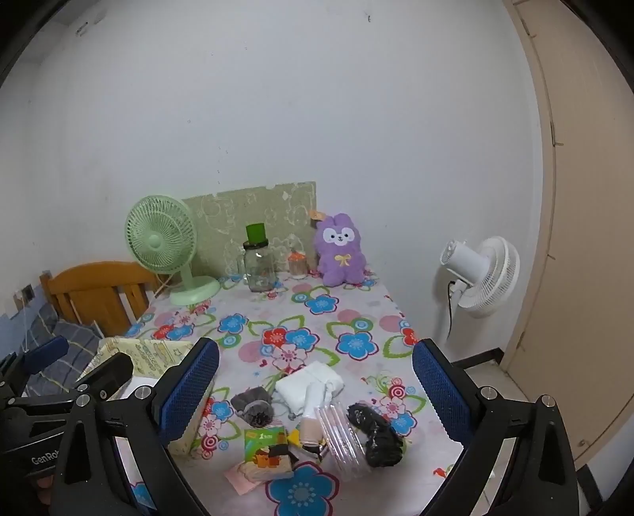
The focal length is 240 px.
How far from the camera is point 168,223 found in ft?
1.663

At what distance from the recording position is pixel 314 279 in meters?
0.734

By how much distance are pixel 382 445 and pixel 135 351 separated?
1.336ft

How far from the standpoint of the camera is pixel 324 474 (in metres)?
0.218

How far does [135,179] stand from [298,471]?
3.034ft

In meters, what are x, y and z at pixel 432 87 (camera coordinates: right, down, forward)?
(0.402, -0.633, 0.585)

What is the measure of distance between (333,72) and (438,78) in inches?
14.91

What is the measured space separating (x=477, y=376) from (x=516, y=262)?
33.68 inches

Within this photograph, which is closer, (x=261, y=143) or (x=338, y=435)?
(x=338, y=435)

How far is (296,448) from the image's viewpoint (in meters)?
0.257

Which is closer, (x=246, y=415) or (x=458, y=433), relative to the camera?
(x=458, y=433)

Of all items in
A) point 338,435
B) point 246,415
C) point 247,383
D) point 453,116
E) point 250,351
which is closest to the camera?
point 338,435

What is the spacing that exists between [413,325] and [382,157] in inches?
26.30

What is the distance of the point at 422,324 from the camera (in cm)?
95.2

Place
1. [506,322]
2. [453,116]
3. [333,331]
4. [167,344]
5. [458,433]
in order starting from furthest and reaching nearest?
[506,322]
[453,116]
[333,331]
[167,344]
[458,433]

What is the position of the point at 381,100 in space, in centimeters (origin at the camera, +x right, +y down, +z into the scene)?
(21.0, -54.0, 61.2)

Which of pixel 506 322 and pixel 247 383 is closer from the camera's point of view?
pixel 247 383

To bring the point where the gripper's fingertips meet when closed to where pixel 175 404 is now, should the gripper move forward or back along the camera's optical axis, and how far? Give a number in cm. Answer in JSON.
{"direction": "back", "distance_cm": 6.4}

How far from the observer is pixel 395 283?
0.863 m

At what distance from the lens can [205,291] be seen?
0.675 metres

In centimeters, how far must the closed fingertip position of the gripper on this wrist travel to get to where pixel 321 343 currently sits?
34.6

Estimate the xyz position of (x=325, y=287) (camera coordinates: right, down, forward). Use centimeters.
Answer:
(3.0, 4.2, 67.9)

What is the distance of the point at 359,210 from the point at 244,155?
400mm

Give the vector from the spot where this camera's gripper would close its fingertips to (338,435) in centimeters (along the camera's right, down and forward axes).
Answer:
(2.6, 15.1, 10.5)

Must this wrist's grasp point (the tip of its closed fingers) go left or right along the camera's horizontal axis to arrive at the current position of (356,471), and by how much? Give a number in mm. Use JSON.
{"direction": "right", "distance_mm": 45}

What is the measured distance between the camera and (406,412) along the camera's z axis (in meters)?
0.291

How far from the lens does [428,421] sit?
26.8cm
